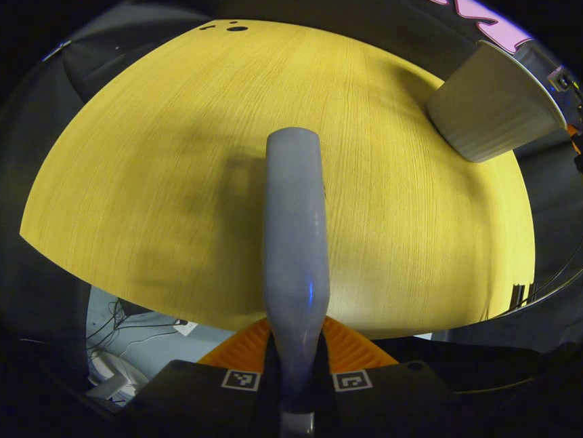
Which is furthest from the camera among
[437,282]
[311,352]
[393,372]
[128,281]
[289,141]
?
[437,282]

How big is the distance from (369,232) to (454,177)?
0.215m

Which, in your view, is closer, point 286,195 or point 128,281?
point 286,195

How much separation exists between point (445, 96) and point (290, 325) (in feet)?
1.423

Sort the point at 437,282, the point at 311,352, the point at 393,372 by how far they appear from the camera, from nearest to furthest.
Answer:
the point at 393,372 → the point at 311,352 → the point at 437,282

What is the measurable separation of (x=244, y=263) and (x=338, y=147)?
0.181 meters

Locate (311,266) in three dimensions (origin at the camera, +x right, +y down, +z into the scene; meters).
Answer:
(0.009, 0.026, 0.102)

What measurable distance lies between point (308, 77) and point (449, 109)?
247mm

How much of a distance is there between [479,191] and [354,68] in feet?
1.161

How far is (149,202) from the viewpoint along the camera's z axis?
18.4 centimetres

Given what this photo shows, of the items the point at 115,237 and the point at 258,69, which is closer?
the point at 115,237

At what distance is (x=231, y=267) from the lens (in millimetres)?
187

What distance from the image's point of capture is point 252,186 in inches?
8.24

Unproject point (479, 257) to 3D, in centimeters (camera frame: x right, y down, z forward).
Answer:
(31.5, 7.5, 25.6)

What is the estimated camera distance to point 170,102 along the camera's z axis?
21.4 centimetres

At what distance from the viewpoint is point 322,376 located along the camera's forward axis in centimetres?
6.8

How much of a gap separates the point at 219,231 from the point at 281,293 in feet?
0.383

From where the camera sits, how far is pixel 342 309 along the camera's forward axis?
0.199 meters

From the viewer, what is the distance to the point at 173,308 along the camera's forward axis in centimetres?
16.7

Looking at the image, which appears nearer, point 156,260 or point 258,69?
point 156,260

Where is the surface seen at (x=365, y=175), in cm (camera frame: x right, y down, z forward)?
(8.8, -5.9, 24.0)

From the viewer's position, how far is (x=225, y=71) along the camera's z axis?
0.244 m

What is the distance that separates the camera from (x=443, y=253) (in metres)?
0.239
